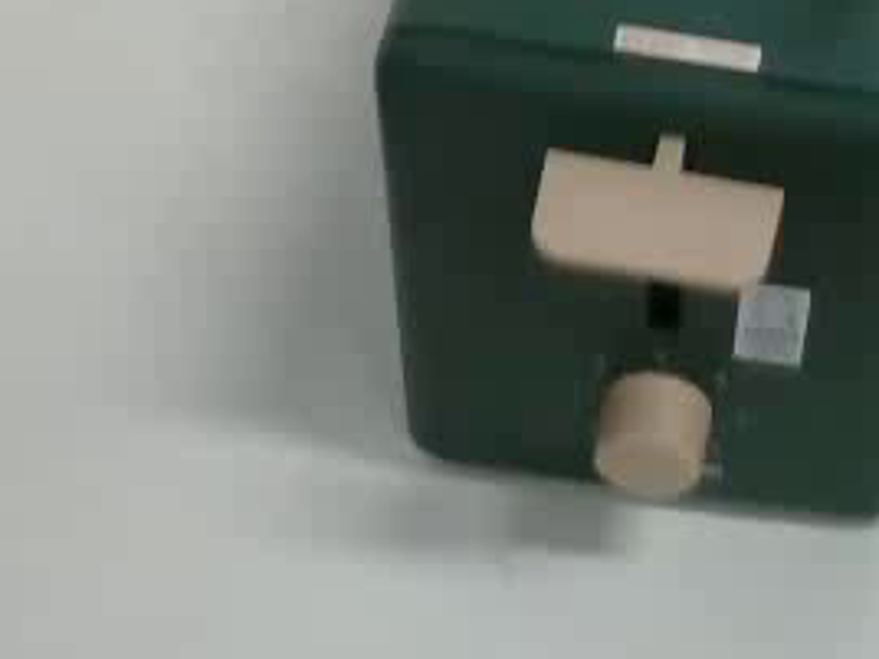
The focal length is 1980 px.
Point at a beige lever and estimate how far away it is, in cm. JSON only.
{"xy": [611, 218], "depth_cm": 39.7}
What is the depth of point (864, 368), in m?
0.47
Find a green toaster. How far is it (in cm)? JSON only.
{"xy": [683, 126], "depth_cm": 40.4}
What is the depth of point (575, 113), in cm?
40.5
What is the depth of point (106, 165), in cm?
57.9
